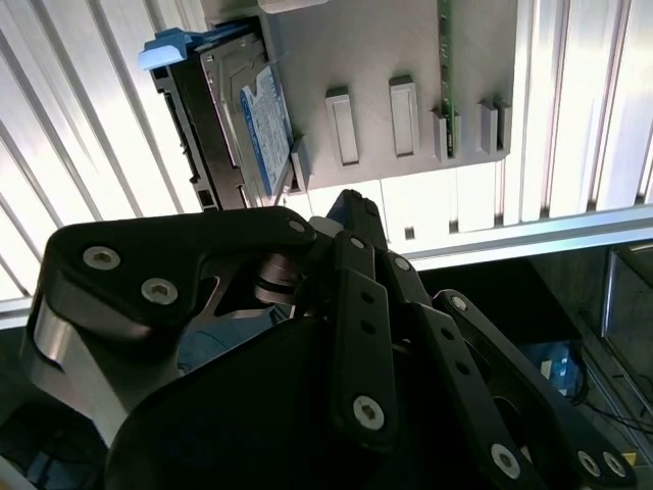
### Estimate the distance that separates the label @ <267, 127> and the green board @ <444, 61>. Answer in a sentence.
The straight-line distance between the label @ <267, 127> and the green board @ <444, 61> is 14 cm.

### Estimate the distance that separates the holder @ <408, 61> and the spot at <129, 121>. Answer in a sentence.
The straight-line distance between the holder @ <408, 61> and the spot at <129, 121> is 22 cm.

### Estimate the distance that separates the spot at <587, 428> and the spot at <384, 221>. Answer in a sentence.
The straight-line distance between the spot at <587, 428> and the spot at <384, 221> is 28 cm.

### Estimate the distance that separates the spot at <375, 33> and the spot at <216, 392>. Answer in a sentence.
The straight-line distance between the spot at <375, 33> and the spot at <216, 392> is 27 cm.

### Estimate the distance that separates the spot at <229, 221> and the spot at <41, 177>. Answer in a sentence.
The straight-line distance between the spot at <229, 221> and the spot at <41, 177> is 33 cm.

